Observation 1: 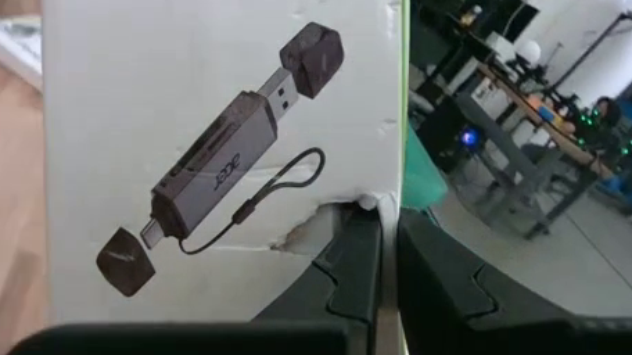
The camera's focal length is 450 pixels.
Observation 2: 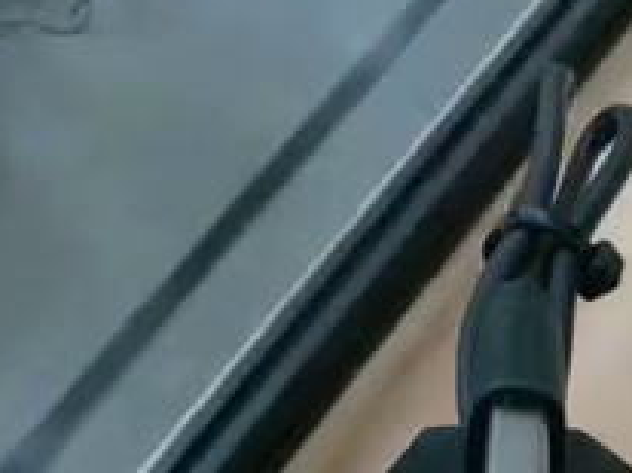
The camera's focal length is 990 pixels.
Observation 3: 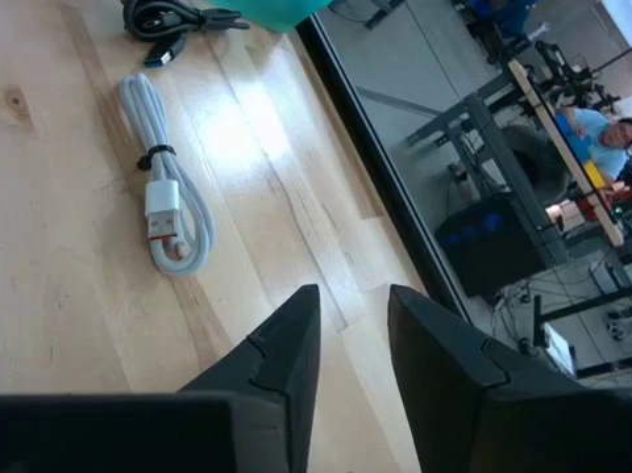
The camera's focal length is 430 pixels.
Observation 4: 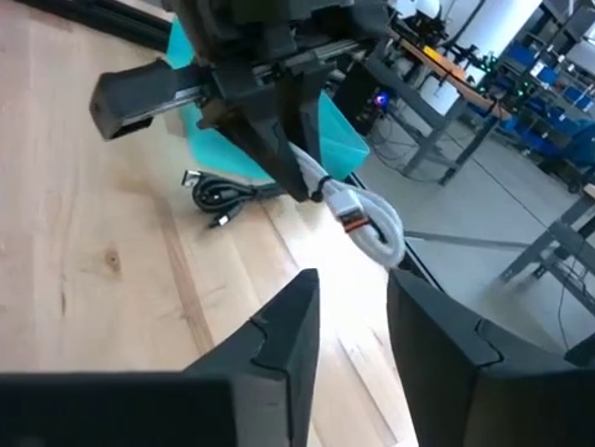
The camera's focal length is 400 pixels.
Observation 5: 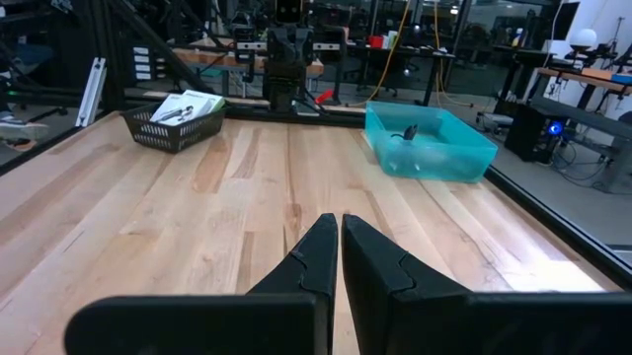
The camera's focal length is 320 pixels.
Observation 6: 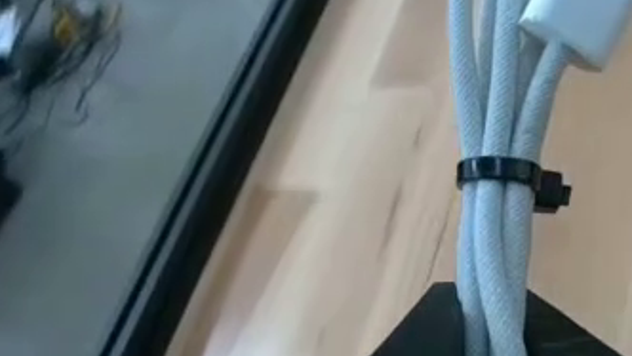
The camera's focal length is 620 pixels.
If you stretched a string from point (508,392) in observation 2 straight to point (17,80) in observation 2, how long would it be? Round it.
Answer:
243 cm
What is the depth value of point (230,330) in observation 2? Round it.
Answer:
The depth is 157 cm.
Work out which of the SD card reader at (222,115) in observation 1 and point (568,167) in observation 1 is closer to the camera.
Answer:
The SD card reader at (222,115) in observation 1 is the nearer one.
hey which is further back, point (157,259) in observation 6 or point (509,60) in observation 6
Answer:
That's point (157,259) in observation 6.
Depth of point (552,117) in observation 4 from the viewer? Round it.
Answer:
Close to 451 cm.
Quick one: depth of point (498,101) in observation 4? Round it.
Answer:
304 cm or so.
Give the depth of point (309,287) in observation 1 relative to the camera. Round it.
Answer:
7 cm, roughly.
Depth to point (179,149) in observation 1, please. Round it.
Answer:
Close to 10 cm.
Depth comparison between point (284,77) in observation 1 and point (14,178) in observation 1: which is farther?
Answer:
Point (14,178) in observation 1, I'd say.
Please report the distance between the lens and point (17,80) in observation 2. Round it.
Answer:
Roughly 240 cm from the viewpoint.
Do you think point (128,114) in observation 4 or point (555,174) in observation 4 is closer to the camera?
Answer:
Point (128,114) in observation 4.
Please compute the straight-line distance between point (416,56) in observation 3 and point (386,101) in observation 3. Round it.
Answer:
They're about 133 cm apart.
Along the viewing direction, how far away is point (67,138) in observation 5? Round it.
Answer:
52 cm from the camera.
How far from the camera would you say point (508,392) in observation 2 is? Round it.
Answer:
Its depth is about 10 cm.
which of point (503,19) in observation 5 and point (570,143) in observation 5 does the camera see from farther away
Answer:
Point (503,19) in observation 5, it's more distant.
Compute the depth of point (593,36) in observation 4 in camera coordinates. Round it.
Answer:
Point (593,36) in observation 4 sits about 431 cm away.
